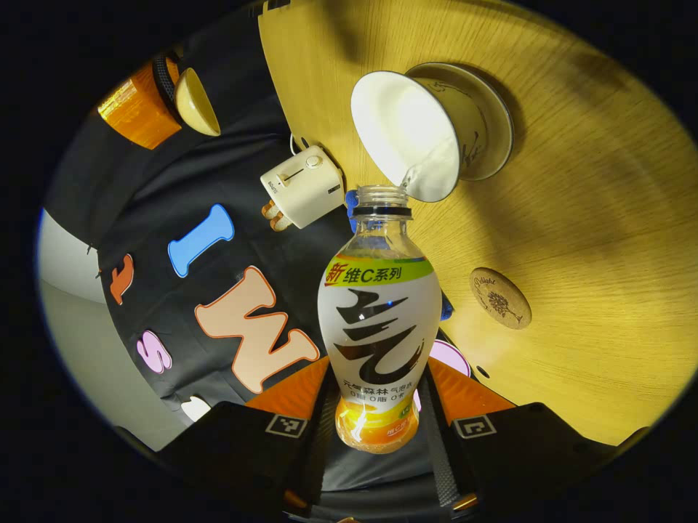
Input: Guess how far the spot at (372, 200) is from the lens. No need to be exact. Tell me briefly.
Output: The estimated depth of the spot at (372, 200) from the camera is 10 cm.
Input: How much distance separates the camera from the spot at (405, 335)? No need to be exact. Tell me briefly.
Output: The spot at (405, 335) sits 9 cm from the camera.
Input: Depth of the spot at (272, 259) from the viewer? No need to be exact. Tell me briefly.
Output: The estimated depth of the spot at (272, 259) from the camera is 68 cm.
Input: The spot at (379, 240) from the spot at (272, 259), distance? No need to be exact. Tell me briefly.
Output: A string stretched from the spot at (379, 240) to the spot at (272, 259) would measure 64 cm.
